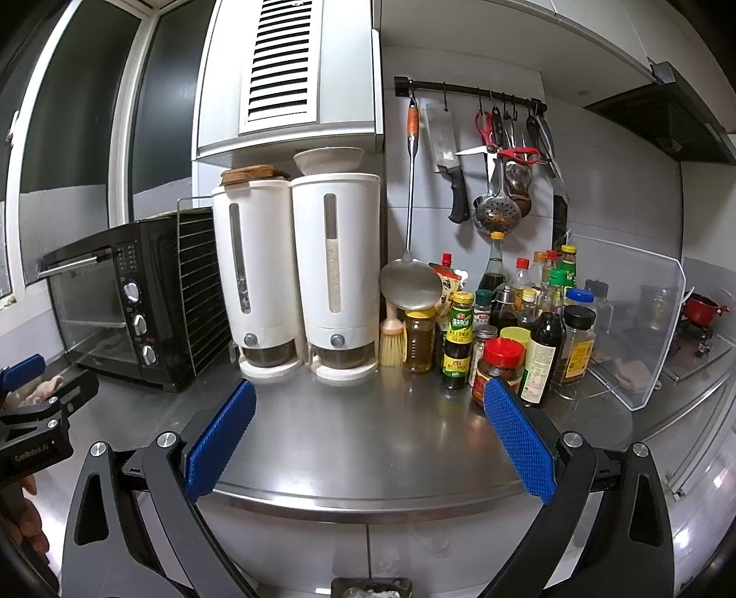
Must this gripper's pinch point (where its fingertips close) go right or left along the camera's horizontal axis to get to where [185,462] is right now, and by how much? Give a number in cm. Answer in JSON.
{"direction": "left", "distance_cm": 5.2}

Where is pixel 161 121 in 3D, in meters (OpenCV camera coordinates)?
(-0.756, -0.666, 0.670)

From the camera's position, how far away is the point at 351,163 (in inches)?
18.16

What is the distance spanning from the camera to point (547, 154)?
1.710ft

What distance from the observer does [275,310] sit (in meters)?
0.531

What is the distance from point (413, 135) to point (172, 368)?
2.237 feet

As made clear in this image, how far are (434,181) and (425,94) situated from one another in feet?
0.726

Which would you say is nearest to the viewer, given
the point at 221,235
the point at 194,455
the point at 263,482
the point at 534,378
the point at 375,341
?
the point at 194,455

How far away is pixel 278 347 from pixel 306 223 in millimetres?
266

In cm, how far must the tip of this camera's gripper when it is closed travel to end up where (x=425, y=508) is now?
26.3

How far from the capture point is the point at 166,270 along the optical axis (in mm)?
450

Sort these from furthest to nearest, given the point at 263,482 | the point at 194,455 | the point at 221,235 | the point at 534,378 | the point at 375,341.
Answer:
the point at 375,341, the point at 221,235, the point at 534,378, the point at 263,482, the point at 194,455

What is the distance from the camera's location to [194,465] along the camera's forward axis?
0.192 feet

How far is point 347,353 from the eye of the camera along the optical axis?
560 mm

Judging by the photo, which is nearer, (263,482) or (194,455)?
(194,455)

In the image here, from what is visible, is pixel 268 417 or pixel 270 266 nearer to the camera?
pixel 268 417

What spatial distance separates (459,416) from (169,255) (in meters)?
0.618

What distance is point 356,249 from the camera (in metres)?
0.481

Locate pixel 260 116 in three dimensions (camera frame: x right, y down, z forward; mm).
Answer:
(-228, -401, 481)

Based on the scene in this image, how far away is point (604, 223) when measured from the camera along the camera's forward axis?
656 millimetres

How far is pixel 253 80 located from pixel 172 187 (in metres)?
0.520

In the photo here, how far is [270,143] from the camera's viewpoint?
51.8 centimetres

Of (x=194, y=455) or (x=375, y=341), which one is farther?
(x=375, y=341)

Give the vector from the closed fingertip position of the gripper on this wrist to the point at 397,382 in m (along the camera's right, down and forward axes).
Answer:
(0.060, 0.122, 0.417)

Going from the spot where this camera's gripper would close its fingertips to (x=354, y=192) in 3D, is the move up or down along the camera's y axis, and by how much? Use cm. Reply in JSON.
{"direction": "up", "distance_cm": 22.0}

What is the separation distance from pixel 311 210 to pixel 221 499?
0.471 meters

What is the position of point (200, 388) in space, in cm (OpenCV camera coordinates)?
(-34.9, 18.0, 50.3)
